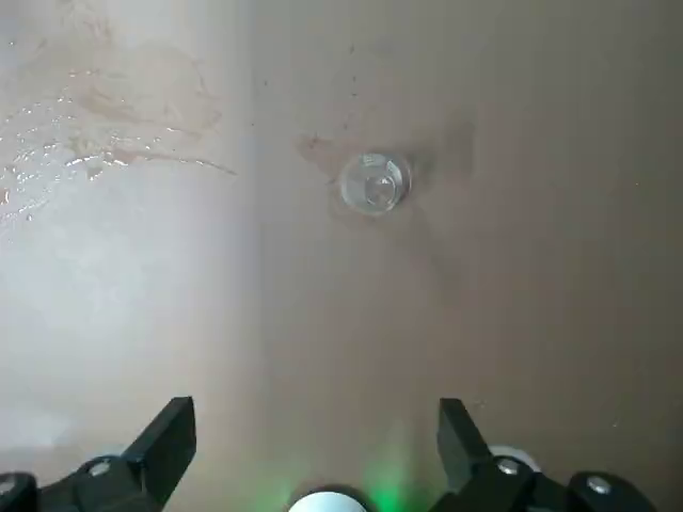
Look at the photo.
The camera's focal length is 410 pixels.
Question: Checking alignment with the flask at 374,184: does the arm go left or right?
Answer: right

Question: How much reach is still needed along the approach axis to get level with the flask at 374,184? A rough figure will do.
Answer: 43 cm

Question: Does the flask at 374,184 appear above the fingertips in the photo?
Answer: yes

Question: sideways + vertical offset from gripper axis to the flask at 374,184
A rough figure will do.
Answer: 5 cm to the right; 11 cm up

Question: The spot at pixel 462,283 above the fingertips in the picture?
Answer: yes

